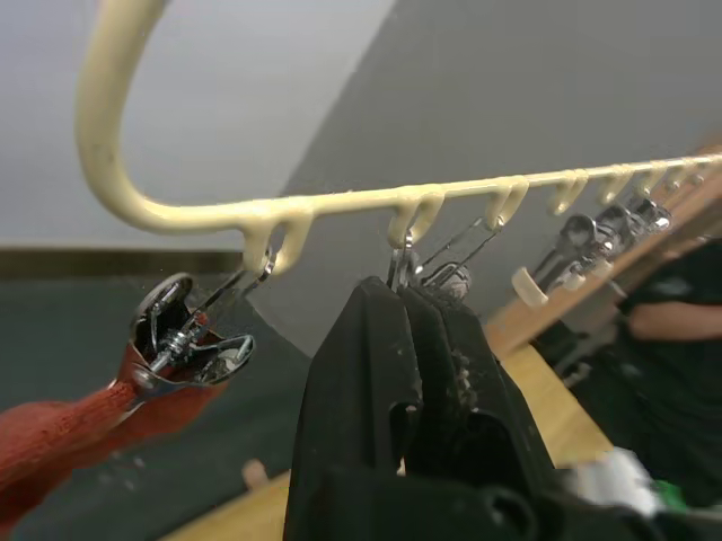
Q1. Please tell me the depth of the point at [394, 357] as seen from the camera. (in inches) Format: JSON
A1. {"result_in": 2.7}

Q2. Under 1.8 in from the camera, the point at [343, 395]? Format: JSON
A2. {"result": false}

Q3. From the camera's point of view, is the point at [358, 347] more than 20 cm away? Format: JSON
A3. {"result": false}

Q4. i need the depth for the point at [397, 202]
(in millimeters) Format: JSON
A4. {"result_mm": 101}

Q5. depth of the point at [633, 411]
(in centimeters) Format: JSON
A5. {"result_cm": 84.0}

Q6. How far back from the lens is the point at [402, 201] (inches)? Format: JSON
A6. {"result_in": 4.0}

